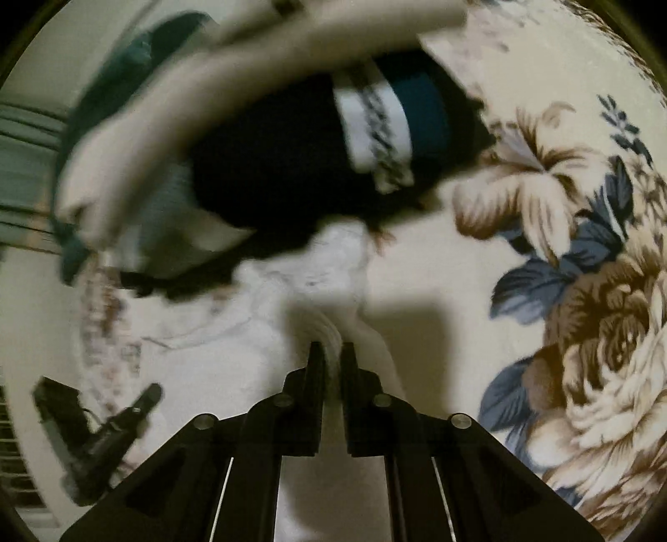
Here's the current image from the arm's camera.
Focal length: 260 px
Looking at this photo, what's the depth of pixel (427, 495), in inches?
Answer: 1.6
